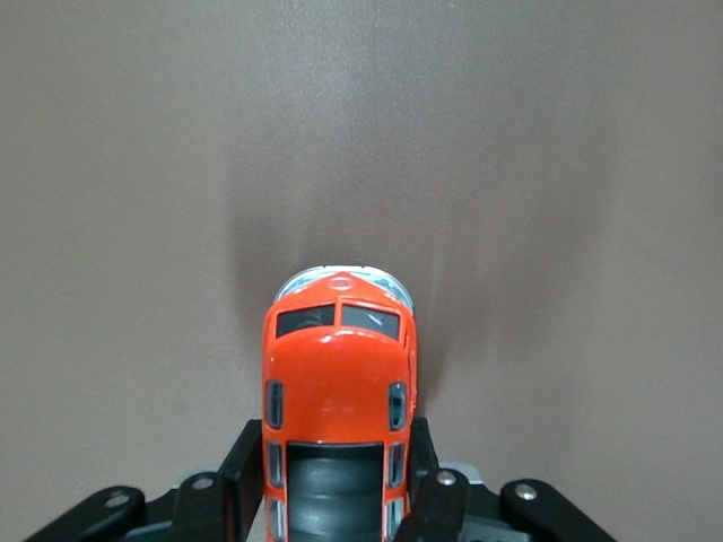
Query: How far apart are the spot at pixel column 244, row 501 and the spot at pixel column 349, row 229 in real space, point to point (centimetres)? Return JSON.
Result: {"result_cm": 9.5}
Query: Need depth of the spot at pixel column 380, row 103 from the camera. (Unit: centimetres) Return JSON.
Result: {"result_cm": 15.6}
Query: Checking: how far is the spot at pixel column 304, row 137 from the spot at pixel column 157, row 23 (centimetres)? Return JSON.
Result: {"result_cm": 6.5}
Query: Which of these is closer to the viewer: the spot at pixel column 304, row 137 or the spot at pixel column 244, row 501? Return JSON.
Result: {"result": "spot at pixel column 244, row 501"}
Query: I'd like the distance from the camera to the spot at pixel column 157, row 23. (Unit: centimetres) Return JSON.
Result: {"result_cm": 15.4}
